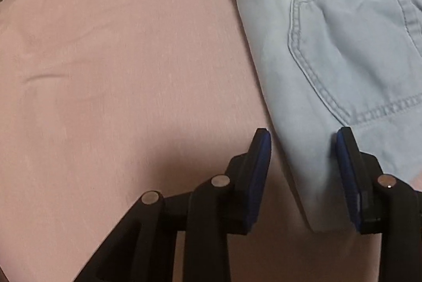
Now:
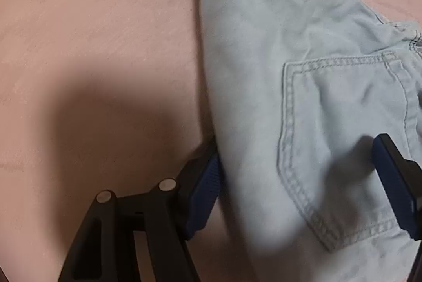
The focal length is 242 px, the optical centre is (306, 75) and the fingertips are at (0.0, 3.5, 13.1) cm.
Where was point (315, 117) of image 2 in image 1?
[322, 28]
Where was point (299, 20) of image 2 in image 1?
out of view
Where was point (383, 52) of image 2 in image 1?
out of view
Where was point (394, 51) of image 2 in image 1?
out of view
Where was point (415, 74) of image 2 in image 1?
out of view
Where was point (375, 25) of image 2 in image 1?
out of view
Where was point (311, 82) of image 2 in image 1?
[315, 6]
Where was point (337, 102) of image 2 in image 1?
[336, 13]
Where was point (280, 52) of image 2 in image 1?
out of view
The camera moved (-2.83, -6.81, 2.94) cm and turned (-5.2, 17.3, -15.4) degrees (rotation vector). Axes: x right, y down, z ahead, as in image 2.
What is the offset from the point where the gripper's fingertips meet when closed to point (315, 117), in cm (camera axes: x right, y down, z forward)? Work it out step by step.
In image 1: (322, 28)
Lens distortion: small
With the camera's turn undone = (322, 28) rotated by (5.2, -17.3, 15.4) degrees = (264, 0)
Shift in y = 0 - 117 = -117 px
Pixels from centre = 0 - 75 = -75 px
Depth = (focal length * move down - pixels from centre * move ahead) / shift = (242 * (-6.81) - (-75) * 2.94) / (-117) = (-1648.02 - (-220.5)) / (-117) = -1427.52 / (-117) = 12.2 cm
Right of the camera = (x - centre x) * depth / focal length = (315 - 306) * 12.2 / 242 = 0.5 cm
Down from the camera = (y - centre y) * depth / focal length = (117 - 75) * 12.2 / 242 = 2.1 cm
From the fingertips = (right, down, depth) - fingertips = (0.5, 2.1, 12.2) - (0.0, 3.5, 13.1) = (0.5, -1.4, -0.9) cm
If I closed now, would that point be between the fingertips? maybe
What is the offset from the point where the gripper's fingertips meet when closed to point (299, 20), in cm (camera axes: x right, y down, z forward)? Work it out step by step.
In image 1: out of view, so can't triangulate
Depth by eye ≈ 12.7 cm
Right of the camera = (x - centre x) * depth / focal length = (299 - 306) * 12.7 / 242 = -0.4 cm
Down from the camera = (y - centre y) * depth / focal length = (20 - 75) * 12.7 / 242 = -2.9 cm
From the fingertips = (right, down, depth) - fingertips = (-0.4, -2.9, 12.7) - (0.0, 3.5, 13.1) = (-0.4, -6.4, -0.4) cm
If I closed now, would that point be between the fingertips? no
